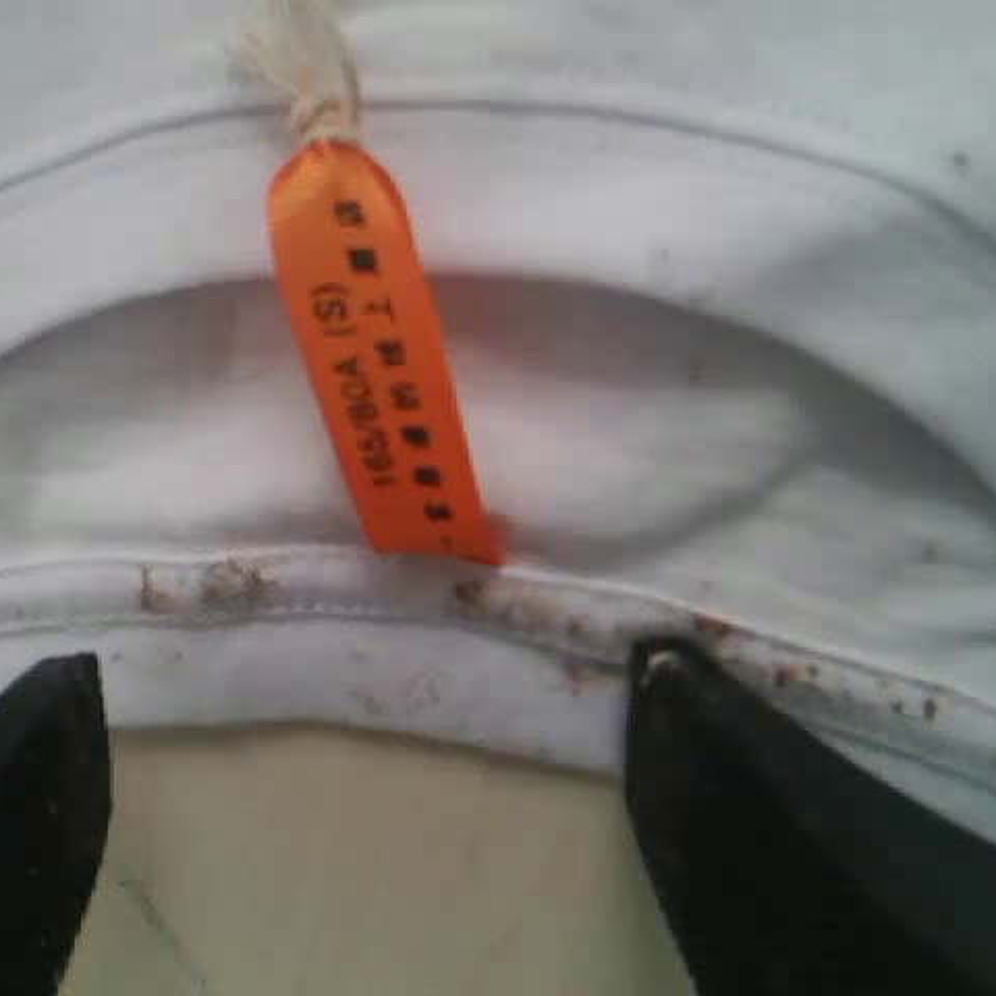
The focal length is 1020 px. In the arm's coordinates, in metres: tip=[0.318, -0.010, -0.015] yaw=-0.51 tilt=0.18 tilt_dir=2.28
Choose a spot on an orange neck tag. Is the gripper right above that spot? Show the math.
Orange neck tag: pixel (378, 353)
Where the gripper would land: (376, 693)
Error right in the picture ≈ 0.002 m
Error up in the picture ≈ 0.044 m
Picture right, in the arm's axes = (cos(yaw), sin(yaw)) = (cos(-0.51), sin(-0.51)) = (0.873, -0.488)
Picture up, in the arm's axes = (-sin(yaw), cos(yaw)) = (0.488, 0.873)
Move = error right · picture right + error up · picture up = 0.002 · (0.873, -0.488) + 0.044 · (0.488, 0.873) = (0.023, 0.037) m
Goal = tip + move = (0.318, -0.010) + (0.023, 0.037) = (0.341, 0.027) m
Length of the move = √(0.023² + 0.037²) = 0.044 m
Lined up (within 0.02 m)? 0.044 ≥ 0.02, so no
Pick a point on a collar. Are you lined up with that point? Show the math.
Collar: pixel (314, 625)
Where the gripper would land: (376, 693)
Error right in the picture ≈ -0.008 m
Error up in the picture ≈ 0.008 m
Picture right, in the arm's axes = (cos(yaw), sin(yaw)) = (cos(-0.51), sin(-0.51)) = (0.873, -0.488)
Picture up, in the arm's axes = (-sin(yaw), cos(yaw)) = (0.488, 0.873)
Move = error right · picture right + error up · picture up = -0.008 · (0.873, -0.488) + 0.008 · (0.488, 0.873) = (-0.003, 0.011) m
Goal = tip + move = (0.318, -0.010) + (-0.003, 0.011) = (0.315, 0.001) m
Length of the move = √((-0.003)² + 0.011²) = 0.011 m
Lined up (within 0.02 m)? 0.011 < 0.02, so yes
